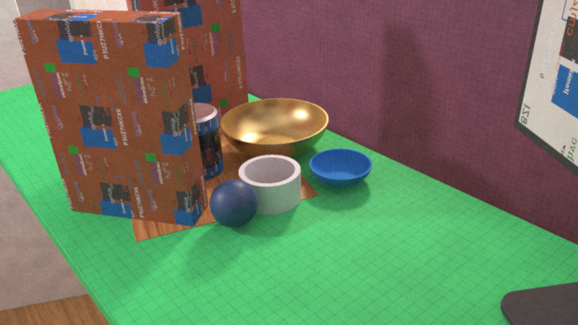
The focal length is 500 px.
The depth of the surface at (305, 140) exceeds that of the box @ (118, 110) by 17.2 cm.
The ball @ (233, 203) has a depth from the camera of 66.5 cm.
distance from the bowl @ (274, 127) to the box @ (118, 110) is roughly 36.6 cm
As far as I can tell, the bowl @ (274, 127) is 95.7 cm from the camera.
Looking through the camera, the surface at (40, 32) is about 61.5 cm away.
The z-distance from the camera to the surface at (170, 97) is 61.4 cm.
